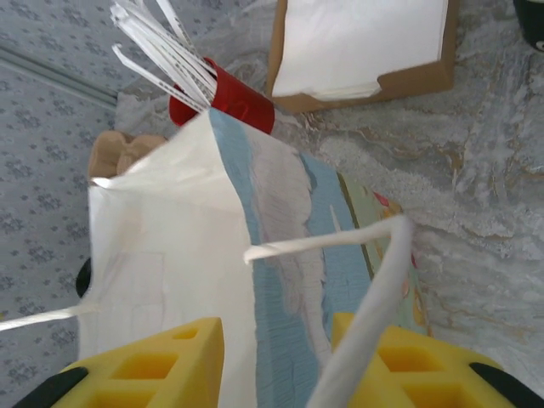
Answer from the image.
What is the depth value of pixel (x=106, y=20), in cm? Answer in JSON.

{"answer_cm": 63.3}

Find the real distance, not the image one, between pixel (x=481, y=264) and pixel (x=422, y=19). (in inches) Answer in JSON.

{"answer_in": 9.6}

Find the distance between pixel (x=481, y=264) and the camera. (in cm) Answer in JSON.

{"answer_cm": 29.8}

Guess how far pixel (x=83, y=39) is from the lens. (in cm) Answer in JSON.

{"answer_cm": 68.0}

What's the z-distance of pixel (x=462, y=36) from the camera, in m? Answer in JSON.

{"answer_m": 0.343}

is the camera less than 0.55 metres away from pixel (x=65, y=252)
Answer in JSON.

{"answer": false}

